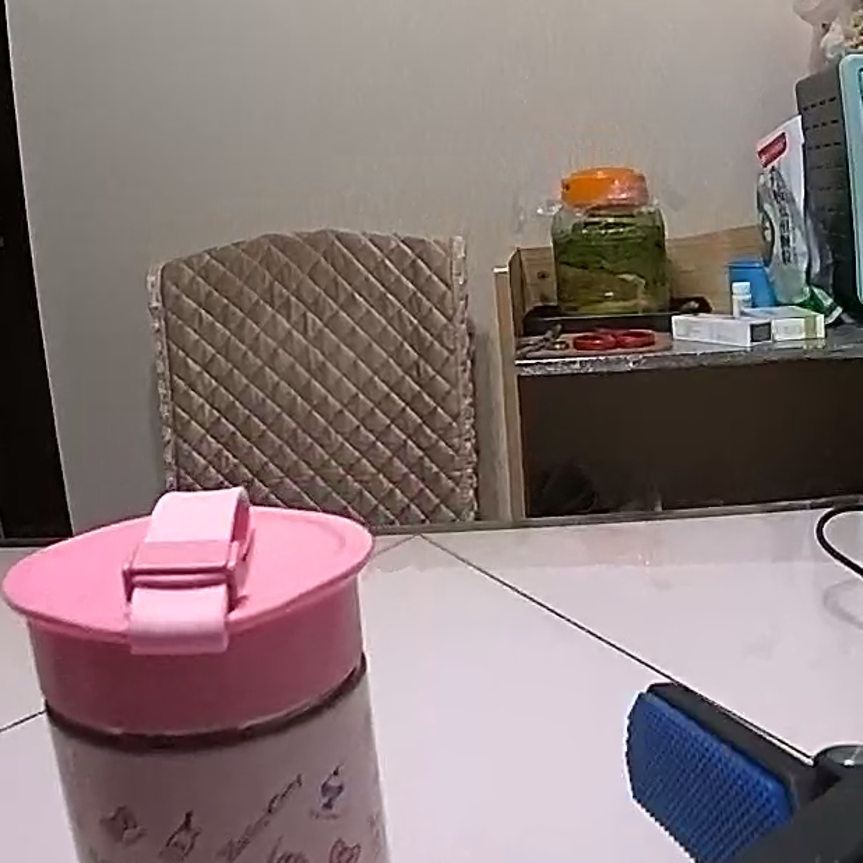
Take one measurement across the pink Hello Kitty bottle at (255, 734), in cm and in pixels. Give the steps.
Physical span ~ 7.7 cm
Opposite edges: (54, 747), (372, 728)
Apparent span = sqrt((372 - 54)**2 + (747 - 728)**2) = 319 px
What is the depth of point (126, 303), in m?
1.563
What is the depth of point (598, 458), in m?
1.273
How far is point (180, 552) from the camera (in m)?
0.221
